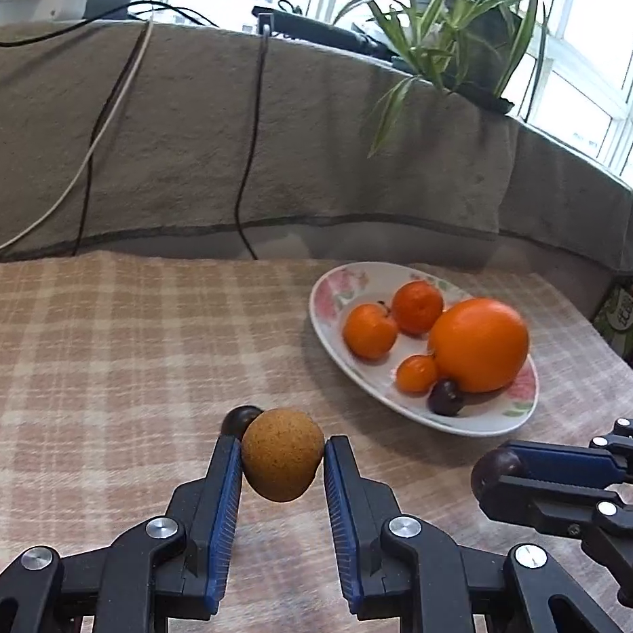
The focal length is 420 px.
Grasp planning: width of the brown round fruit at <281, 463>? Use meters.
0.022
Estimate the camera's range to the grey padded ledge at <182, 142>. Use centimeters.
30.2
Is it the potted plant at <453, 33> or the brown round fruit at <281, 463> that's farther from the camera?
potted plant
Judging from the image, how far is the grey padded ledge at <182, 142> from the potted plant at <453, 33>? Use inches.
8.9
